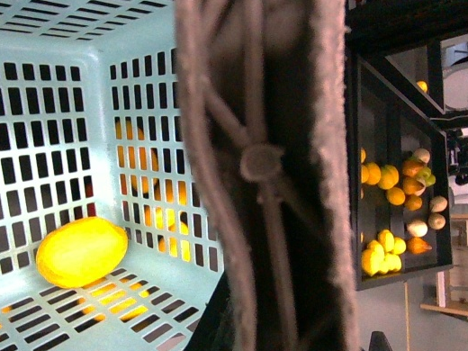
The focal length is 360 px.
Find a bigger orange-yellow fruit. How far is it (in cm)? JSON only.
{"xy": [81, 251], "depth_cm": 30.9}
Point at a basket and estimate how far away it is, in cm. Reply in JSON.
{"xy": [55, 112], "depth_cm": 30.5}
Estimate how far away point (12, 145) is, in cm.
28.6
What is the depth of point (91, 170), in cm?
33.5
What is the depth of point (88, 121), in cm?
32.7
